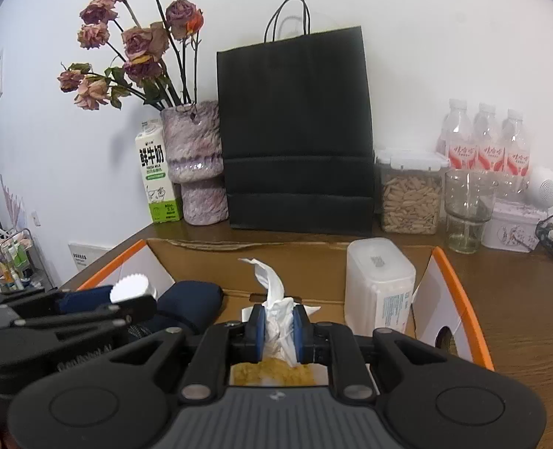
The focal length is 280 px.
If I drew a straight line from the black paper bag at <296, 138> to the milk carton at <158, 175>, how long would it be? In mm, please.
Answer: 325
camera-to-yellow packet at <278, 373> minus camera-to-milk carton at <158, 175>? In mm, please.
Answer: -425
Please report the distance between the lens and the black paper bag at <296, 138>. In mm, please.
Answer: 423
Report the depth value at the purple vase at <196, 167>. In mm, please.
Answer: 493
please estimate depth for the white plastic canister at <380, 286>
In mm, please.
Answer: 180
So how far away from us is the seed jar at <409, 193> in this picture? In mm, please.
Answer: 392
